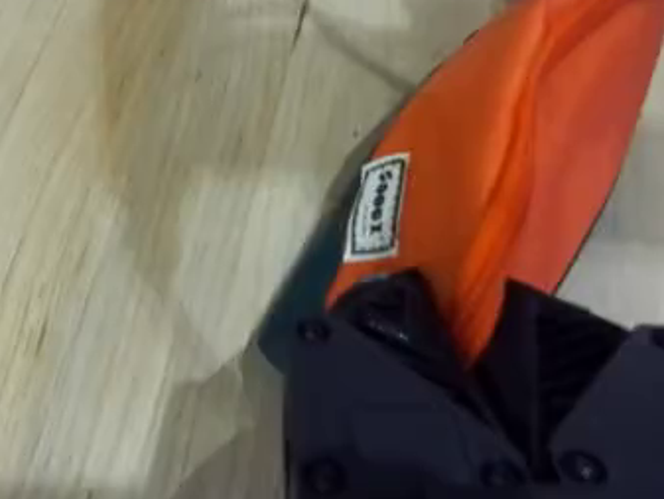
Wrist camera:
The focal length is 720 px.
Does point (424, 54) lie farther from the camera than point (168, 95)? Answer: yes
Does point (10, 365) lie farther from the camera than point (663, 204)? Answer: no
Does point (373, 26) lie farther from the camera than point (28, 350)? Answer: yes
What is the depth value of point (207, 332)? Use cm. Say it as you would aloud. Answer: twenty-four centimetres
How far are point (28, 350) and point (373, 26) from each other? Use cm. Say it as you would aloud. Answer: twenty centimetres
